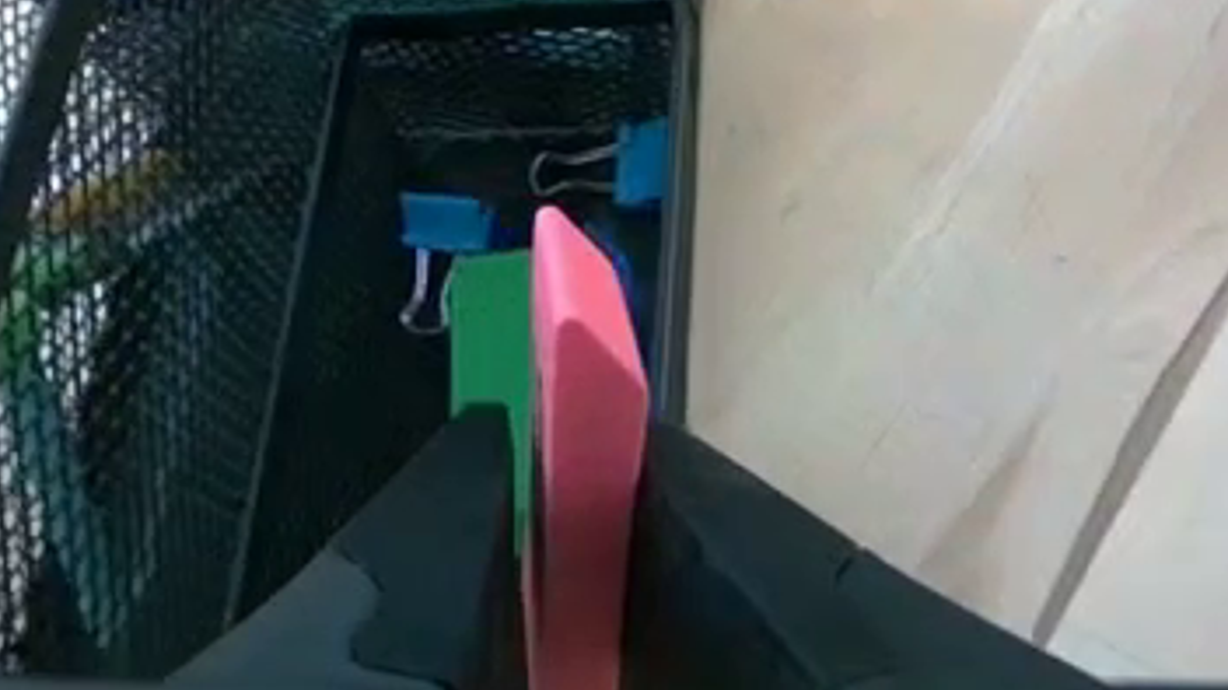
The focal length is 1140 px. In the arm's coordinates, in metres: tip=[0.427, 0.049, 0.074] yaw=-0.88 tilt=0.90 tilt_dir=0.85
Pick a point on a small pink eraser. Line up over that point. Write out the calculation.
Small pink eraser: at (579, 316)
Going straight down, the gripper lands at: (559, 450)
Error right in the picture ≈ 0.005 m
Error up in the picture ≈ 0.003 m
Picture right, in the arm's axes = (cos(yaw), sin(yaw)) = (cos(-0.88), sin(-0.88)) = (0.637, -0.771)
Picture up, in the arm's axes = (-sin(yaw), cos(yaw)) = (0.771, 0.637)
Move = error right * picture right + error up * picture up = 0.005 * (0.637, -0.771) + 0.003 * (0.771, 0.637) = (0.005, -0.002) m
Goal = tip + move = (0.427, 0.049) + (0.005, -0.002) = (0.432, 0.047) m
Distance to move = sqrt(0.005^2 + (-0.002)^2) = 0.005 m
Lined up already (within 0.02 m)? 0.005 < 0.02, so yes
